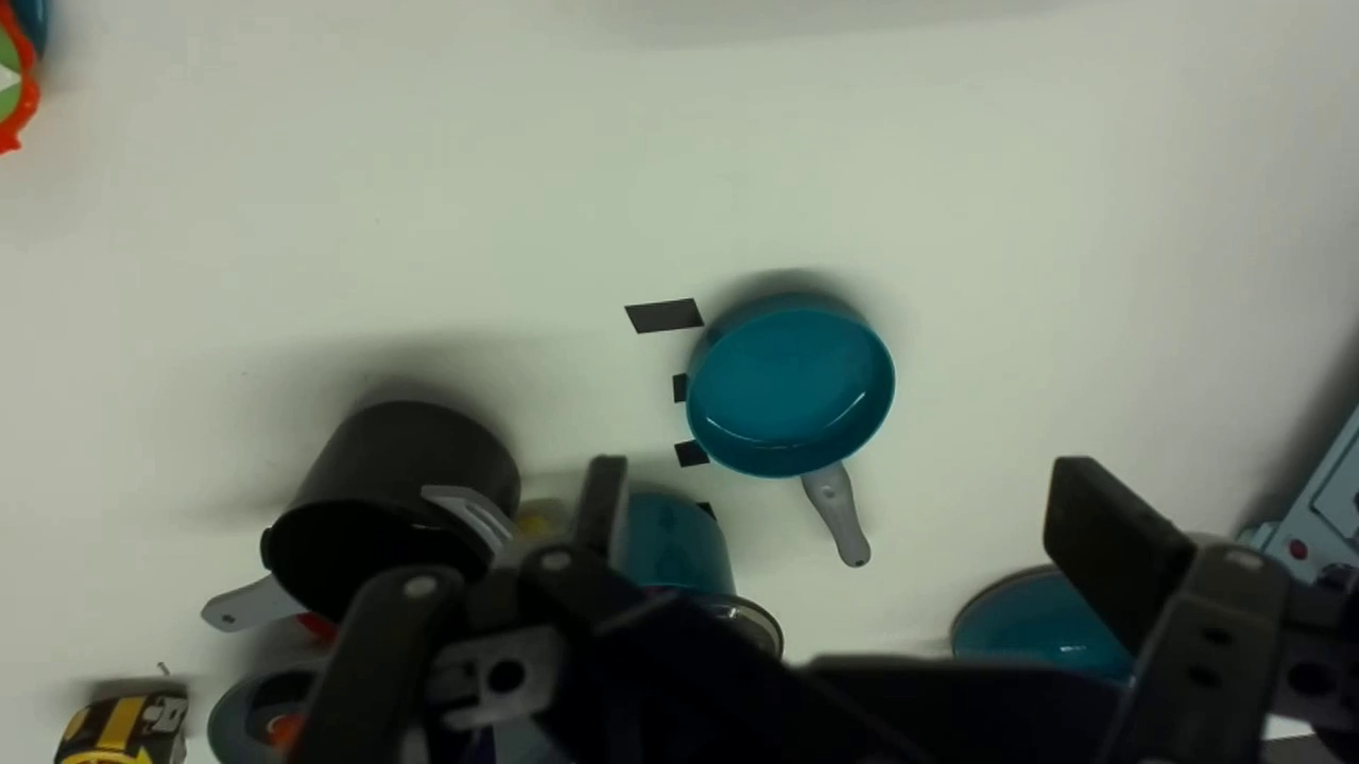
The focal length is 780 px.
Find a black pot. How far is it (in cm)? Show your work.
Pixel: (356, 528)
Opposite edges: (329, 618), (469, 418)
Apparent span = sqrt((469 - 329)**2 + (618 - 418)**2) = 244 px
Actual span ~ 13.2 cm
Distance from the camera = focal length * actual span / apparent span = 780 * 13.2 / 244 = 42.2 cm
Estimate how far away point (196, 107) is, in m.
0.336
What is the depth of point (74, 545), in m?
0.473
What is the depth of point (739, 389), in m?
0.445
